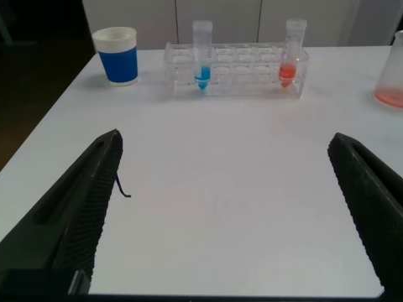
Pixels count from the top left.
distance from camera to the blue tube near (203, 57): 44.7 cm
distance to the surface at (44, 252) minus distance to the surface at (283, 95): -41.6 cm
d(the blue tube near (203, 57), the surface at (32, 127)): 173.3 cm
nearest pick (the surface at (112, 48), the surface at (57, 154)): the surface at (57, 154)
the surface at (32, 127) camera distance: 177.4 cm
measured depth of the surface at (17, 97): 209.5 cm
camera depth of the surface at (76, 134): 40.9 cm
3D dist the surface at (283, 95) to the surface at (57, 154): 37.6 cm
